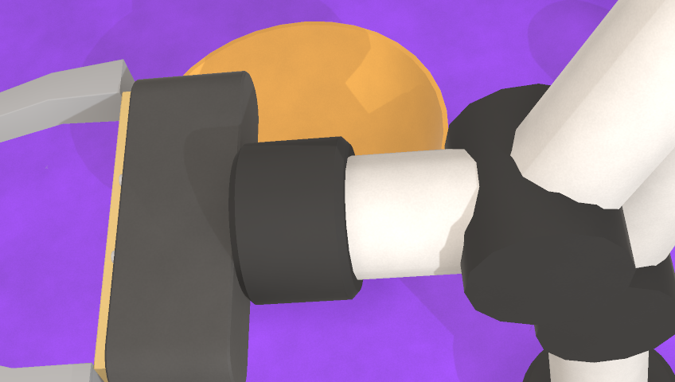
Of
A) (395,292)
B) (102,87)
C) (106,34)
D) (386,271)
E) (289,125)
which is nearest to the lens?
(386,271)

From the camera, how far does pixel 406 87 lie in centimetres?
86.5

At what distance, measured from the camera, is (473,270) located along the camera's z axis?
508 mm

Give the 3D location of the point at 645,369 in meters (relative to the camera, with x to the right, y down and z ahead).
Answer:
(0.148, 0.086, 0.679)

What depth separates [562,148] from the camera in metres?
0.494

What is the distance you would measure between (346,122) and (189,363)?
398 millimetres

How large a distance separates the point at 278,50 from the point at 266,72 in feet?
0.054

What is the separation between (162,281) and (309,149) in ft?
0.243

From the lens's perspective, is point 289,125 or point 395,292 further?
point 289,125

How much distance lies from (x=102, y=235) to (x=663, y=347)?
347 millimetres

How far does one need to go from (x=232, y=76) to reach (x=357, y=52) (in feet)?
1.043

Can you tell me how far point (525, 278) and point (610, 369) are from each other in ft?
0.514

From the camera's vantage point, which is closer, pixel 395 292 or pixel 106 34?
pixel 395 292

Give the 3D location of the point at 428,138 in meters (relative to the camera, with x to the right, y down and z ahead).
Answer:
(0.054, -0.032, 0.842)

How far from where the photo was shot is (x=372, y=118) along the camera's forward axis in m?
0.884

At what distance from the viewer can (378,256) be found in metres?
0.527

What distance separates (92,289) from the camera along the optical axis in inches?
33.77

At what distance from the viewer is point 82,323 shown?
0.845 metres

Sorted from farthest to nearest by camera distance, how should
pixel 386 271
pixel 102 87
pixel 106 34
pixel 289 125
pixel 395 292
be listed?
pixel 106 34, pixel 289 125, pixel 395 292, pixel 102 87, pixel 386 271

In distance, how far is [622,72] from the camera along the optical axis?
0.471 metres

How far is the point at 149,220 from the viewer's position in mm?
543

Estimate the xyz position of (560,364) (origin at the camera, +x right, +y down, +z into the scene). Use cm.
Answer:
(10.6, 8.2, 66.7)
